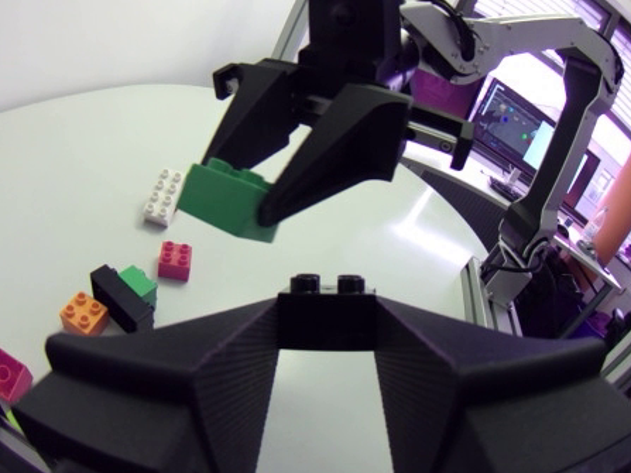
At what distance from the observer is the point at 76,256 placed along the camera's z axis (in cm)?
25.1

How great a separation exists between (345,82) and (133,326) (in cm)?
22.3

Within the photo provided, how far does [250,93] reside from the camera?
144 mm

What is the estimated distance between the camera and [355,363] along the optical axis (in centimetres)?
29.7

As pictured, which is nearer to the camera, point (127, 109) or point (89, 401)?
point (89, 401)

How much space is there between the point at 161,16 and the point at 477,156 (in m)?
1.888

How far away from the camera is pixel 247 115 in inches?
5.50

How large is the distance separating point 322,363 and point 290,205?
20.7 centimetres

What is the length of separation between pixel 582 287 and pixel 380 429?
2.000m

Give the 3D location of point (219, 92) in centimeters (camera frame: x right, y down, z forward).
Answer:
(-6.4, -9.4, 19.1)

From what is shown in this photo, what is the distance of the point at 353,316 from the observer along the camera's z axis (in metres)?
0.100

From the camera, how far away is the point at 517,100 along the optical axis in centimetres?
142.4

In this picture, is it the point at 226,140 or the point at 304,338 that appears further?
the point at 226,140

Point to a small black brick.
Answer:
[328,287]

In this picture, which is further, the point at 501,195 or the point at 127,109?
the point at 501,195

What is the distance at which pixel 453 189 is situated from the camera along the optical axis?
129.1cm

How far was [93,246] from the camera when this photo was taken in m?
0.271

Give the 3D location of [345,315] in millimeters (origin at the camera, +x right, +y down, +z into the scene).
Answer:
(9, 25, 101)
